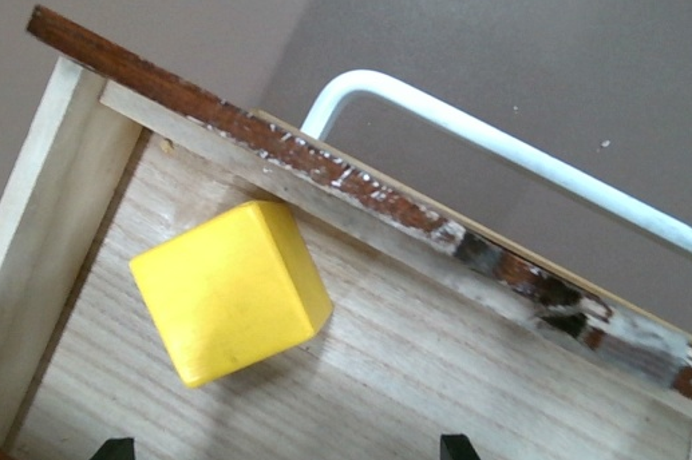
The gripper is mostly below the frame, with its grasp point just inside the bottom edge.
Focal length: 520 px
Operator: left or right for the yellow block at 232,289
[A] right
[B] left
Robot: [B] left
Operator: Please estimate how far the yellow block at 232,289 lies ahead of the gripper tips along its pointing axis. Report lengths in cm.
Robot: 0.7 cm
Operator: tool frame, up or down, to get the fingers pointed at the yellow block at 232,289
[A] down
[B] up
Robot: [B] up
